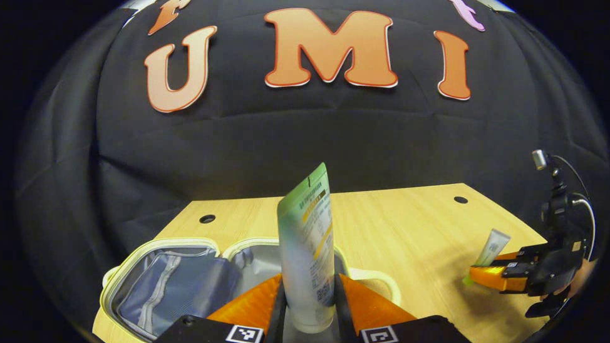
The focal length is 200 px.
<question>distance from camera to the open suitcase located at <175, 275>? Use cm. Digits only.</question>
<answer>28.3</answer>
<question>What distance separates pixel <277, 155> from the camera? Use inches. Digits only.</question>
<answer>23.5</answer>
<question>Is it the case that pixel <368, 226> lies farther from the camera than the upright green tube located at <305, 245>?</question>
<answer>yep</answer>
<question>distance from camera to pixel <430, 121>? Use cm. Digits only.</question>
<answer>54.4</answer>
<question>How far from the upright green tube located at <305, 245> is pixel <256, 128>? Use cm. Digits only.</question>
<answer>52.0</answer>
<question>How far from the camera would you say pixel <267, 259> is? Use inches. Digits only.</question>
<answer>14.3</answer>
